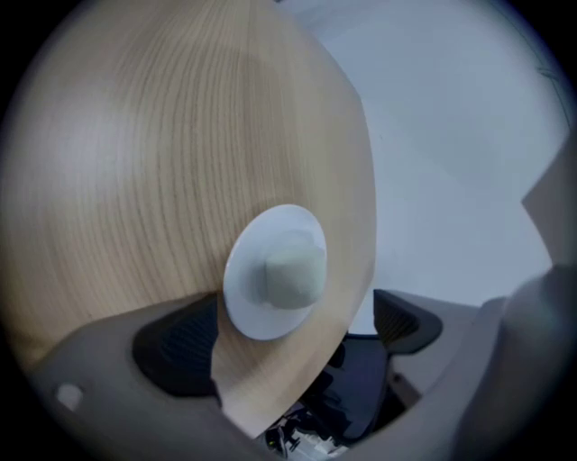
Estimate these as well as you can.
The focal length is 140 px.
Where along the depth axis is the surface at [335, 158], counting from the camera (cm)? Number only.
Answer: 22.7
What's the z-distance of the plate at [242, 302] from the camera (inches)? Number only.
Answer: 3.9
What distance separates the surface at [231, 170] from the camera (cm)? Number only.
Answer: 9.4
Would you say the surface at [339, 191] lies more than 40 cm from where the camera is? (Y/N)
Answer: N
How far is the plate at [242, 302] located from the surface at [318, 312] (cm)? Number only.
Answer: 16.6
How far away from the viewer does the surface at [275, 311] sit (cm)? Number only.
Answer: 12.6
